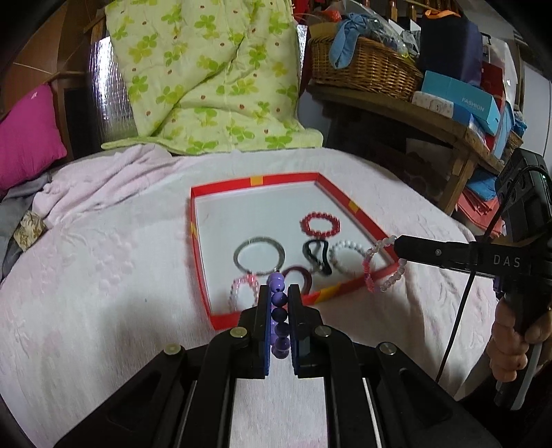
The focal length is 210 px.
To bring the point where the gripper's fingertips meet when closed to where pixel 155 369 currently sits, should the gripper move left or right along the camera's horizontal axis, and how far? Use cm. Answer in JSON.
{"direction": "left", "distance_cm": 4.1}

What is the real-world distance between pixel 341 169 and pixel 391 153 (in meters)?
0.449

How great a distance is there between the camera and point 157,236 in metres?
0.299

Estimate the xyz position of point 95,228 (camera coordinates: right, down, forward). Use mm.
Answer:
(-359, -16, 306)

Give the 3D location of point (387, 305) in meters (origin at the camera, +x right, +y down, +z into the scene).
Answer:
(0.141, 0.087, 0.229)

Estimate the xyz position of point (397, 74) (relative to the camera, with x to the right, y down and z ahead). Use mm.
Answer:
(445, -590, 501)

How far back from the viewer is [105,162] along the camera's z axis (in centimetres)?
40.6

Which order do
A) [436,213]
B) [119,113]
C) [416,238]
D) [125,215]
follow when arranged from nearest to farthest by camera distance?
1. [416,238]
2. [125,215]
3. [436,213]
4. [119,113]

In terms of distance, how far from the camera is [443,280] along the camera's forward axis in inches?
10.37

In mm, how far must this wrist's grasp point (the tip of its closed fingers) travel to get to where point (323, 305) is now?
121

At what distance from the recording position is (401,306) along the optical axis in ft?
0.748

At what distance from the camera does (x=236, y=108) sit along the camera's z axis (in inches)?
27.41

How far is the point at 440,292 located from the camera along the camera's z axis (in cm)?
24.5

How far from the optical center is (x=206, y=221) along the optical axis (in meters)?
0.325

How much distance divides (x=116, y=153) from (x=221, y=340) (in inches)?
23.80

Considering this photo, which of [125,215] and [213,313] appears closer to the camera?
[213,313]

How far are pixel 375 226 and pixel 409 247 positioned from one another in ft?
0.579

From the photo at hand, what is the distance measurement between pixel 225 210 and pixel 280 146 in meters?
0.416

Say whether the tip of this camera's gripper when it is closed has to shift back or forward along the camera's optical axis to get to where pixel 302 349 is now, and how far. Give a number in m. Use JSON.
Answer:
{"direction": "back", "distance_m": 0.058}

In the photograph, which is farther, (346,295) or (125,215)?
(125,215)

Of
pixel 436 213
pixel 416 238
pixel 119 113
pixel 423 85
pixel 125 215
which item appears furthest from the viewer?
pixel 119 113

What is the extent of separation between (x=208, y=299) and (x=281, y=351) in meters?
0.133

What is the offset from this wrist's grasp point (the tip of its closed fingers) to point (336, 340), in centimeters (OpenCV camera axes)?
(2.3, 0.5, -5.9)

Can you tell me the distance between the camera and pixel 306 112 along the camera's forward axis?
0.975 metres

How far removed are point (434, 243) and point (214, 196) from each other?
13.91 inches

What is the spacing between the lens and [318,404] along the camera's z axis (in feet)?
0.482

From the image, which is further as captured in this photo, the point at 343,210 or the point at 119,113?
the point at 119,113
